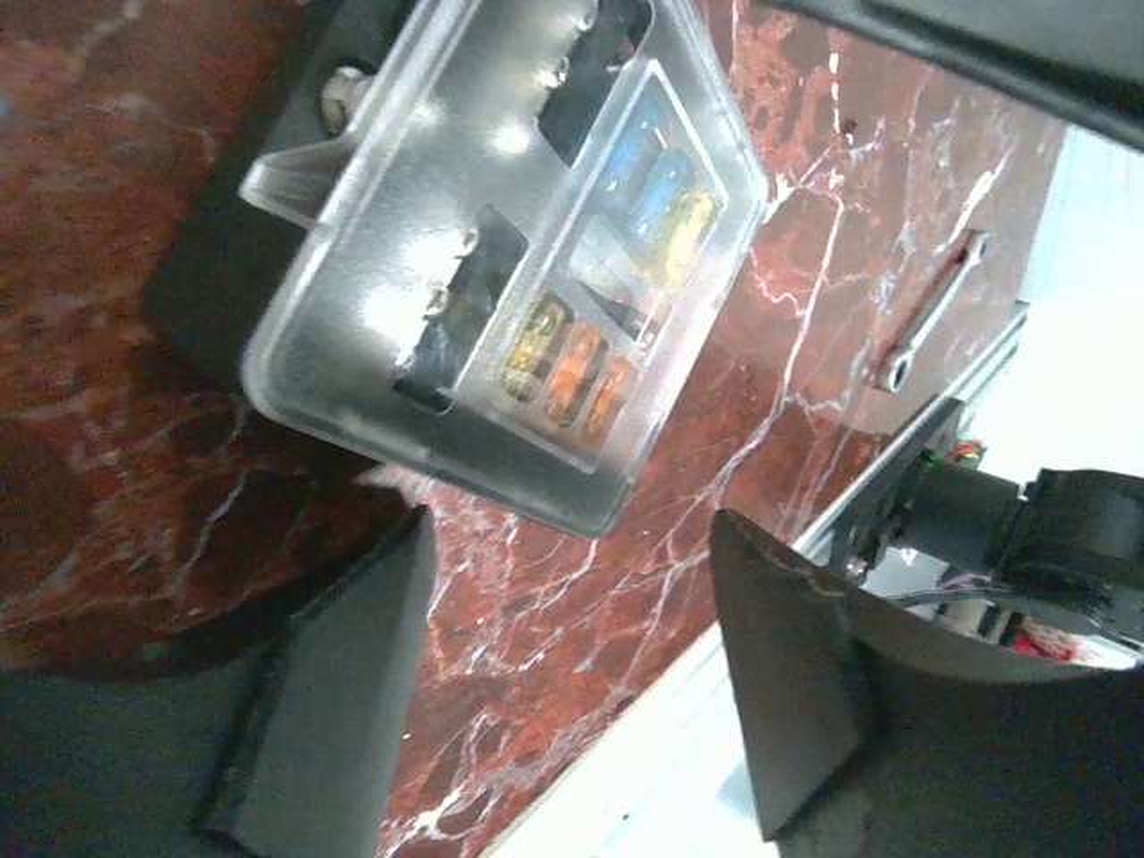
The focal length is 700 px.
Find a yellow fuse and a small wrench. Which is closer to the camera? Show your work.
Yellow fuse: pixel (526, 370), depth ≈ 10.9 cm
Small wrench: pixel (900, 361), depth ≈ 35.7 cm
Depths: 10.9 < 35.7
Closer: yellow fuse
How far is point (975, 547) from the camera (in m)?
0.407
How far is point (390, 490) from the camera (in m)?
0.142
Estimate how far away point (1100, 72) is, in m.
0.096
